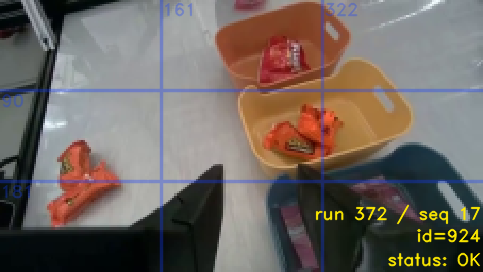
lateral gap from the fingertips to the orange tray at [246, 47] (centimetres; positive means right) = -0.3
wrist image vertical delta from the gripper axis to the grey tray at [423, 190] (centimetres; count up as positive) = -6.9
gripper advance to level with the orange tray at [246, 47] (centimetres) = 27.9
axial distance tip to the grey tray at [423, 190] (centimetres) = 9.6
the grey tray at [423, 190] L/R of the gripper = right
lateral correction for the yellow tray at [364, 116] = right
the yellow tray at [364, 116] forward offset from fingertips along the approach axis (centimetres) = 18.1
